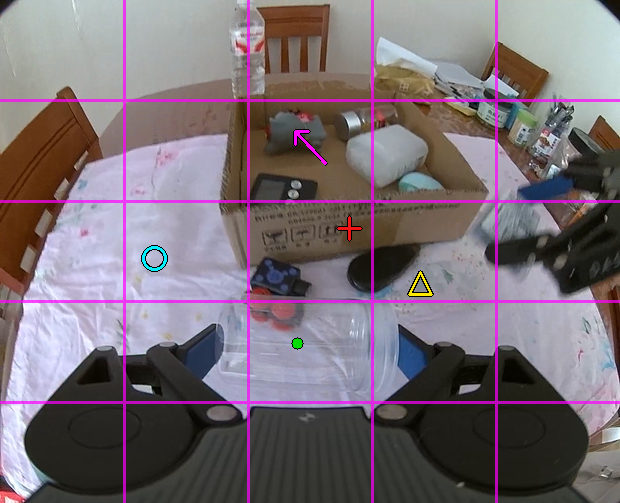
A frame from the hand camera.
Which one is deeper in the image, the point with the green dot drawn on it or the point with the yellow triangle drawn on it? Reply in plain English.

The point with the yellow triangle drawn on it lies farther out.

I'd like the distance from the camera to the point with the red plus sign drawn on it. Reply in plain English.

Estimated at 24.8 centimeters.

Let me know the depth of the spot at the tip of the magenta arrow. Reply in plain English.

Around 32.3 centimeters.

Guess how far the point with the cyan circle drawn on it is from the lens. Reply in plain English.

Approximately 27.2 centimeters.

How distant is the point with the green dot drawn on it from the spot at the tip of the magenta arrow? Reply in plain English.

About 27.3 centimeters, straight-line.

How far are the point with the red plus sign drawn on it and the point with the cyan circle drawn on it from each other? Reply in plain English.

About 19.8 centimeters apart.

